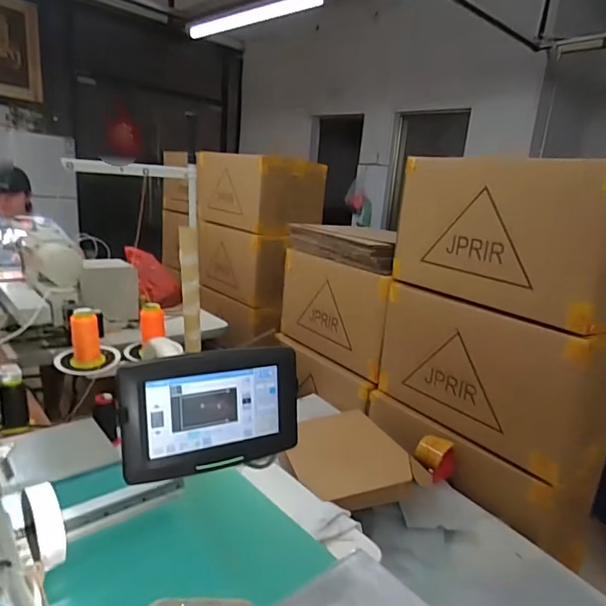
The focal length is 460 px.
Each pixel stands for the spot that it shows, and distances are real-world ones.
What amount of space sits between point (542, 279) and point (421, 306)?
0.37 meters

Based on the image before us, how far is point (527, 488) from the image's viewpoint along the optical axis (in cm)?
105.3

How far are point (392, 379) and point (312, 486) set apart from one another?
0.49 metres

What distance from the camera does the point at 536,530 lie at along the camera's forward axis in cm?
106.0

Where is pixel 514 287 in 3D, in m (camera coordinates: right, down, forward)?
(0.513, -0.036, 1.076)

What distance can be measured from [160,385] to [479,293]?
90.8 cm

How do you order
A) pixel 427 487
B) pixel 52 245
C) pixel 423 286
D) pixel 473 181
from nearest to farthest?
pixel 427 487, pixel 473 181, pixel 423 286, pixel 52 245

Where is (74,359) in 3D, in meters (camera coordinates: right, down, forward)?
(-0.467, 0.118, 0.980)

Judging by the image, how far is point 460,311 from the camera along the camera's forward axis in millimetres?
1195

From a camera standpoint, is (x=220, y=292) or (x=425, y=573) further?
(x=220, y=292)

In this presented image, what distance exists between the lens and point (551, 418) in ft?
3.31

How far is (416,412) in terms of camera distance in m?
1.29

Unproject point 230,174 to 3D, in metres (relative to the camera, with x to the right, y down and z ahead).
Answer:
(-0.344, -0.625, 2.297)

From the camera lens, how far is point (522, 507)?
1.07 meters

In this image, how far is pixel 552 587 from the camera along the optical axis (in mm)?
866

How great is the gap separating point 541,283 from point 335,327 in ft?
2.51

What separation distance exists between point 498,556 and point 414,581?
0.24 m

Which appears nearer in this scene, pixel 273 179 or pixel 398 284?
pixel 398 284

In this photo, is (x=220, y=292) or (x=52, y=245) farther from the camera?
(x=220, y=292)

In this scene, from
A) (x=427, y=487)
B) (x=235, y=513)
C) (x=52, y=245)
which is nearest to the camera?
(x=235, y=513)

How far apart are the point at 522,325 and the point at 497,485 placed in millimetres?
423

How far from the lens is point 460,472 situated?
3.907ft

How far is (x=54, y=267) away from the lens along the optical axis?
1590mm
